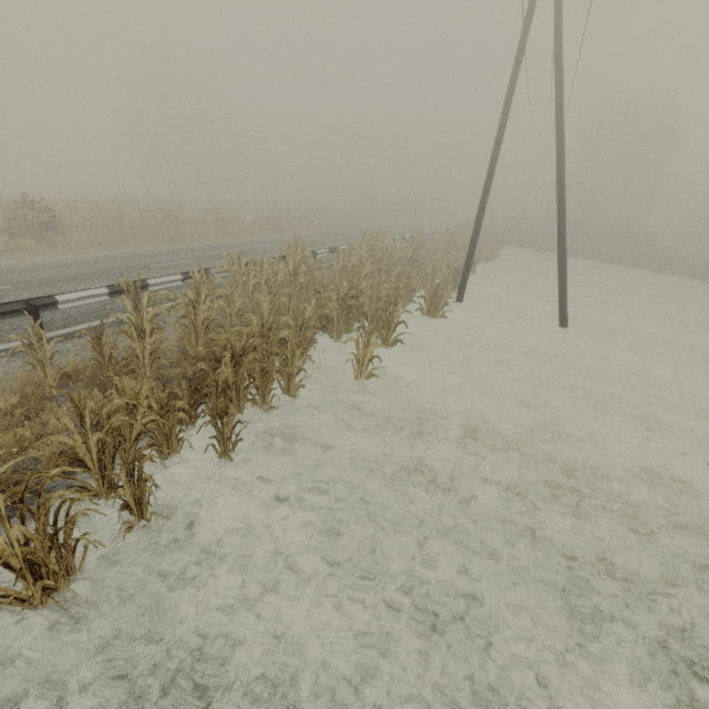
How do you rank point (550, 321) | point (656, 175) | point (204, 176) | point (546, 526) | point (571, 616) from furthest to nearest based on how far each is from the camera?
point (204, 176) → point (656, 175) → point (550, 321) → point (546, 526) → point (571, 616)

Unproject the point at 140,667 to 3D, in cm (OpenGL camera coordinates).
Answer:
(-186, -272, -308)

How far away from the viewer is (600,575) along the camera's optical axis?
4.38 meters

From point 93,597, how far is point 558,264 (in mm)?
13780

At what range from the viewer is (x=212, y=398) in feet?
18.6

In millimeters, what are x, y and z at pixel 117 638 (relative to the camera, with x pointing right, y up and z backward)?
(-2168, -2605, -3250)

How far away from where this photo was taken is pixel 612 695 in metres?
3.29

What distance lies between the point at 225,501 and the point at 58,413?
2.80 metres

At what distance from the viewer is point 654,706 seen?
128 inches

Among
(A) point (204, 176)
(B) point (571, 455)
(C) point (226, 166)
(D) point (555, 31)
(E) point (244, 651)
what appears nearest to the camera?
(E) point (244, 651)

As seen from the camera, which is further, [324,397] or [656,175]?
[656,175]

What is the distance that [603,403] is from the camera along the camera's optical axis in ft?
27.7

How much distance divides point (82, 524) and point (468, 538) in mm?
4749

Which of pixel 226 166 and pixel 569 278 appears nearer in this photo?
pixel 569 278

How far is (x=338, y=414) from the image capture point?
22.5 feet

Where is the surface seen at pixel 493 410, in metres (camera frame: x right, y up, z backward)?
(3.00, -1.21, -7.65)

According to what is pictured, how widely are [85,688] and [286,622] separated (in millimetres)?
1654

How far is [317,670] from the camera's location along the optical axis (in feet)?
10.5

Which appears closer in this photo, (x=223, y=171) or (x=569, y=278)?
(x=569, y=278)

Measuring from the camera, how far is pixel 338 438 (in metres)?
6.21
